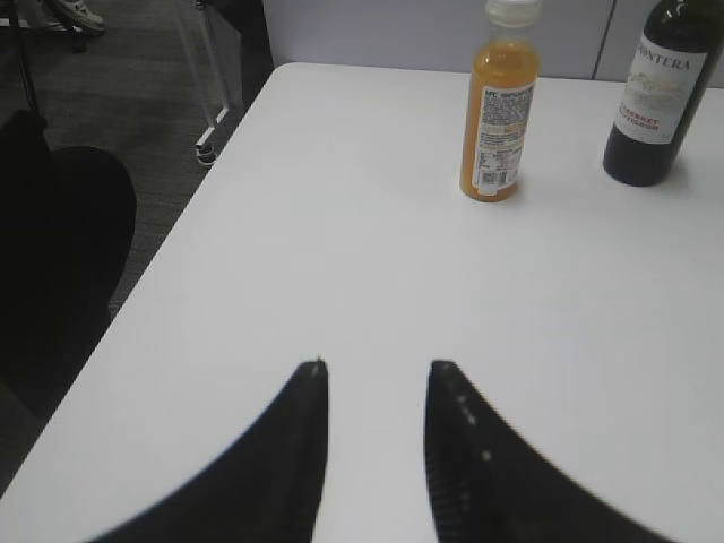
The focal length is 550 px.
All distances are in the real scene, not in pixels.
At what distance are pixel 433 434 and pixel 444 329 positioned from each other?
1.042 feet

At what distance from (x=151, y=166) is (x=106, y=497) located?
1.472 m

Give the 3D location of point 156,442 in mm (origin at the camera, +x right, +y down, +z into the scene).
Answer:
(-135, 121, 363)

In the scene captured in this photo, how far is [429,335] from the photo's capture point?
41.7 centimetres

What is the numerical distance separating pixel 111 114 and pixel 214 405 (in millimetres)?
1755

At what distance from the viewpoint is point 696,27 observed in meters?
0.416

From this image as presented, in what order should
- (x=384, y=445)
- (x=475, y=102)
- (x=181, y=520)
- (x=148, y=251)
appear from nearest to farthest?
1. (x=181, y=520)
2. (x=384, y=445)
3. (x=475, y=102)
4. (x=148, y=251)

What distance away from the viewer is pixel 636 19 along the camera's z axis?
59.3 centimetres

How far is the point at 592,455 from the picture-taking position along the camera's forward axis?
352 millimetres

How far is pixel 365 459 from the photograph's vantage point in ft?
1.157

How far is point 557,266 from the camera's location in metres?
0.460

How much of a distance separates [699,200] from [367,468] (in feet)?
1.276

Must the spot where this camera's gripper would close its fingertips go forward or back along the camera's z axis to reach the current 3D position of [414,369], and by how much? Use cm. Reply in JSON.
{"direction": "forward", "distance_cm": 27.7}

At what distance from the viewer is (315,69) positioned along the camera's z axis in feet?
2.289

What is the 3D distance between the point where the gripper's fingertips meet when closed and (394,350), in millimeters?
291

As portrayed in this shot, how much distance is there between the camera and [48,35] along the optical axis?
2270mm

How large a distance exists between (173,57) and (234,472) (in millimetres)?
2315

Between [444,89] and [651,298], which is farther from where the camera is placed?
[444,89]

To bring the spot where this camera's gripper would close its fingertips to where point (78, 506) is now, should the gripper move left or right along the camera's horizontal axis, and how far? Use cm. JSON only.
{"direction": "left", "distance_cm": 17.4}

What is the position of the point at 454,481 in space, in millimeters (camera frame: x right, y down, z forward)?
(14, 36, 89)

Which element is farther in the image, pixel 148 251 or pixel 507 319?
pixel 148 251

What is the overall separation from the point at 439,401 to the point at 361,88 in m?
0.609

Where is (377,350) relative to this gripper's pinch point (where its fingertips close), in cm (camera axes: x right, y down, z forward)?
(0.6, 3.7, 28.8)

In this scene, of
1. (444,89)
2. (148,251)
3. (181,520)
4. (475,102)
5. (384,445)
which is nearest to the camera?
(181,520)

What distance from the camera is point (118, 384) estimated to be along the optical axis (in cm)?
39.2

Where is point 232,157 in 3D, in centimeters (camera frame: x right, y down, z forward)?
(-13.7, -10.1, 57.4)

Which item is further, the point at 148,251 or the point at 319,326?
the point at 148,251
